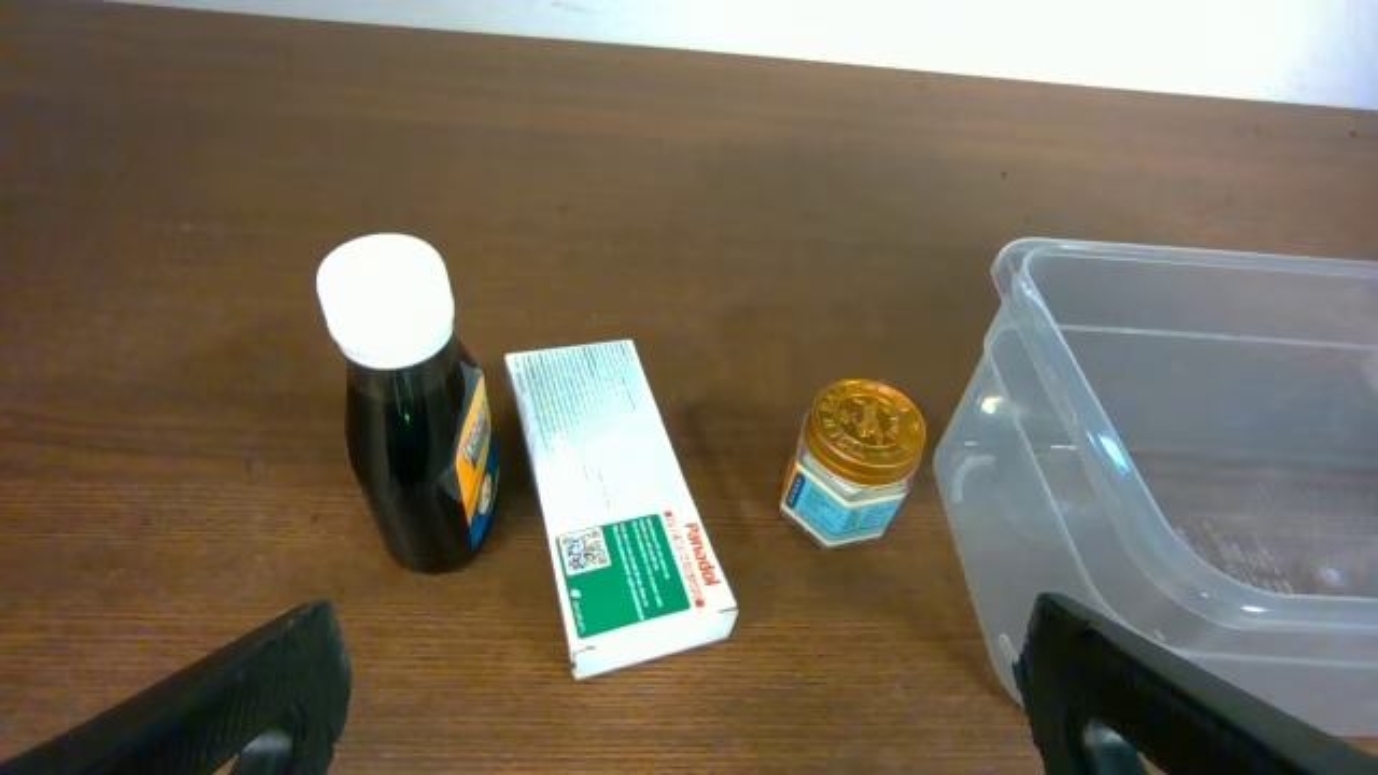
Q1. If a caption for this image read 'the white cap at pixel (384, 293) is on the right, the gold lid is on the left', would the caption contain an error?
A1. Yes.

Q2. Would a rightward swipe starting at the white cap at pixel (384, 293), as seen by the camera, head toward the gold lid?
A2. Yes.

